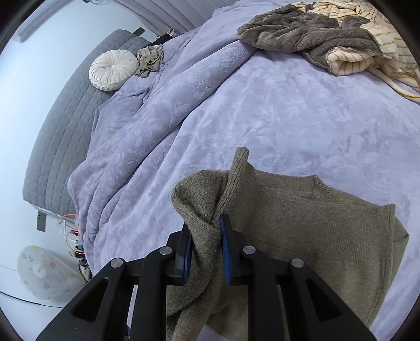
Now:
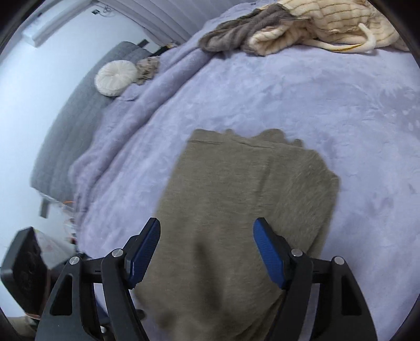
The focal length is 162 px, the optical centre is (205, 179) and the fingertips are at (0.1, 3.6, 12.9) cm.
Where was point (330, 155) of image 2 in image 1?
[406, 215]
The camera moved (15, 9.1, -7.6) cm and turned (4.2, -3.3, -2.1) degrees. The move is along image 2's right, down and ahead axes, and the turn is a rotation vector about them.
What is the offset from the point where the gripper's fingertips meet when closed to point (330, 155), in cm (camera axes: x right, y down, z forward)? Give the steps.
In image 1: (406, 215)
Lens distortion: too large to triangulate
Depth by eye ≈ 13.2 cm
Right of the camera ≈ 13.2 cm
Down from the camera ≈ -2.6 cm
Offset = (right, down, depth) − fingertips = (13.2, -2.6, 13.2) − (0.1, 3.6, 12.9) = (13.1, -6.2, 0.3) cm
Between the fingers? no
